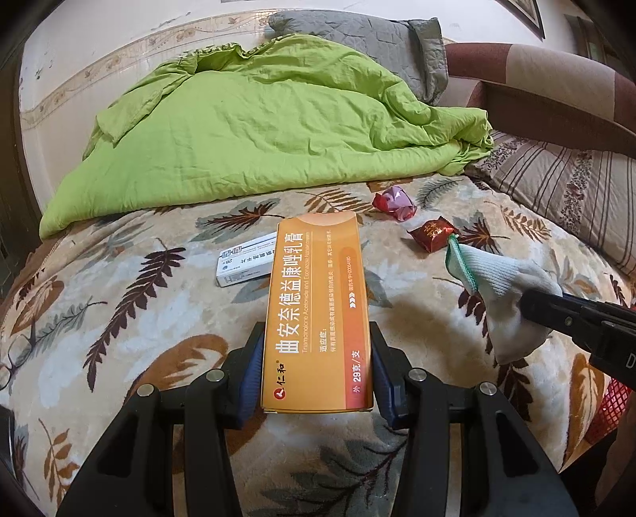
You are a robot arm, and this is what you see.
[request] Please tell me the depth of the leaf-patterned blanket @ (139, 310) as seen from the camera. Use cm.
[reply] 21.3 cm
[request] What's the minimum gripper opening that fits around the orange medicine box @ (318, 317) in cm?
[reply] 4.5 cm
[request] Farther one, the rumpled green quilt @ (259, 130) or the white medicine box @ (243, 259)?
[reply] the rumpled green quilt
